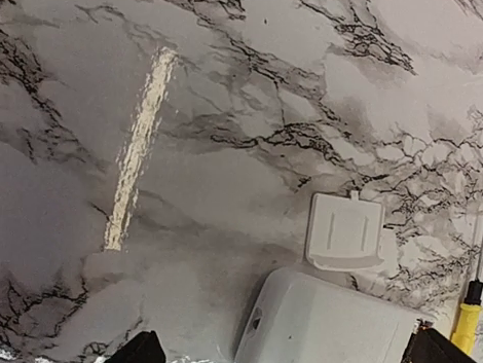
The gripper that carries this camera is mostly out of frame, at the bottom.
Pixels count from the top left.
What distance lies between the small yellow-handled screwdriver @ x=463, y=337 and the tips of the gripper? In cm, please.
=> 20.5 cm
